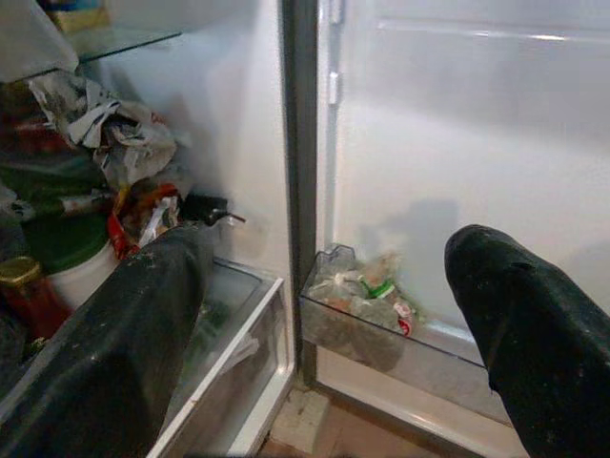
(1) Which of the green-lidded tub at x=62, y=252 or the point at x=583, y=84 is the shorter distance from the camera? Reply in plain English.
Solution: Between the point at x=583, y=84 and the green-lidded tub at x=62, y=252, the nearer to the camera turns out to be the point at x=583, y=84.
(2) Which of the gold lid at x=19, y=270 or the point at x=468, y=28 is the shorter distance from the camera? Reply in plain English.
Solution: Between the point at x=468, y=28 and the gold lid at x=19, y=270, the nearer to the camera turns out to be the point at x=468, y=28.
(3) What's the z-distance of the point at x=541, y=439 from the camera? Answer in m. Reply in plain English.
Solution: In camera coordinates, the point at x=541, y=439 has a depth of 0.07 meters.
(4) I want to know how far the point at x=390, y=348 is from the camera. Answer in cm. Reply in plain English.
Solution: From the viewpoint of this photo, the point at x=390, y=348 is 47 centimeters away.
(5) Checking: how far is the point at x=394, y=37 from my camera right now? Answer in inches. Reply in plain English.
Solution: Seen from the camera, the point at x=394, y=37 lies at a depth of 15 inches.
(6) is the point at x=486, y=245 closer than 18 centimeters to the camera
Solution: yes
